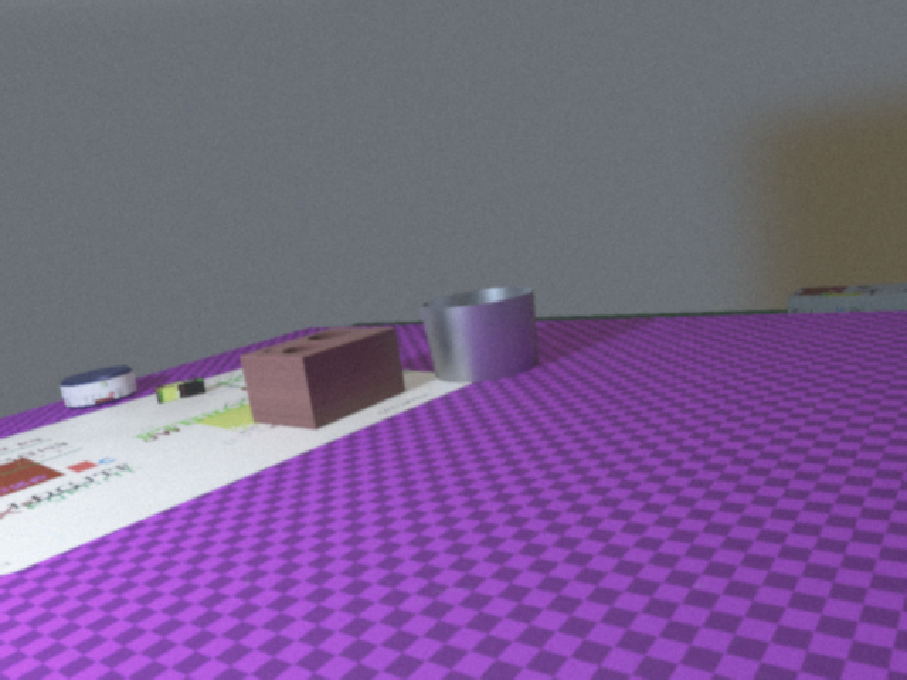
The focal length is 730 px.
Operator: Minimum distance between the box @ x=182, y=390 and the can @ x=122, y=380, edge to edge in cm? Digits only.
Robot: 7.4
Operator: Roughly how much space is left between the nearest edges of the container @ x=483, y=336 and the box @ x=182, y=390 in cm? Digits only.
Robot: 28.8
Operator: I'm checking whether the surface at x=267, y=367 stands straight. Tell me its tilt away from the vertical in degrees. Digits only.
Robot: 0
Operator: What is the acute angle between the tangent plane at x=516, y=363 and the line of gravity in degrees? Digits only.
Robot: 4
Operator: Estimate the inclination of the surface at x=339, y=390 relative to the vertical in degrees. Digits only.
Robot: 0
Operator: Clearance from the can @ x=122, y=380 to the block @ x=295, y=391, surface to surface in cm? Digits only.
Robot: 29.9
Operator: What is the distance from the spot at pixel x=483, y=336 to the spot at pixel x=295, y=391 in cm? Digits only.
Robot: 18.9
